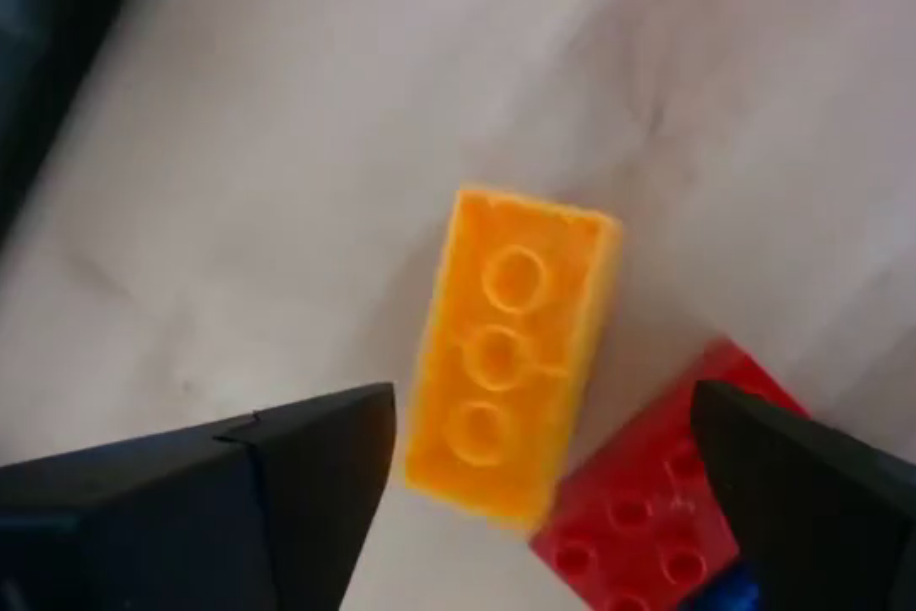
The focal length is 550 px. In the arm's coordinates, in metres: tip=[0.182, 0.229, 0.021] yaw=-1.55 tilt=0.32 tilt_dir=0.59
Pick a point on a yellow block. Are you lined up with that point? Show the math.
Yellow block: at (513, 347)
Where the gripper would land: (543, 406)
Error right in the picture ≈ -0.006 m
Error up in the picture ≈ 0.012 m
Picture right, in the arm's axes = (cos(yaw), sin(yaw)) = (cos(-1.55), sin(-1.55)) = (0.021, -1.000)
Picture up, in the arm's axes = (-sin(yaw), cos(yaw)) = (1.000, 0.021)
Move = error right · picture right + error up · picture up = -0.006 · (0.021, -1.000) + 0.012 · (1.000, 0.021) = (0.012, 0.006) m
Target = tip + move = (0.182, 0.229) + (0.012, 0.006) = (0.194, 0.235) m
Length of the move = √(0.012² + 0.006²) = 0.013 m
Lined up (within 0.02 m)? 0.013 < 0.02, so yes
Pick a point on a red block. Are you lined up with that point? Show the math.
Red block: at (657, 511)
Where the gripper would land: (543, 406)
Error right in the picture ≈ 0.023 m
Error up in the picture ≈ -0.021 m
Picture right, in the arm's axes = (cos(yaw), sin(yaw)) = (cos(-1.55), sin(-1.55)) = (0.021, -1.000)
Picture up, in the arm's axes = (-sin(yaw), cos(yaw)) = (1.000, 0.021)
Move = error right · picture right + error up · picture up = 0.023 · (0.021, -1.000) + (-0.021) · (1.000, 0.021) = (-0.021, -0.023) m
Target = tip + move = (0.182, 0.229) + (-0.021, -0.023) = (0.161, 0.206) m
Length of the move = √((-0.021)² + (-0.023)²) = 0.031 m
Lined up (within 0.02 m)? 0.031 ≥ 0.02, so no
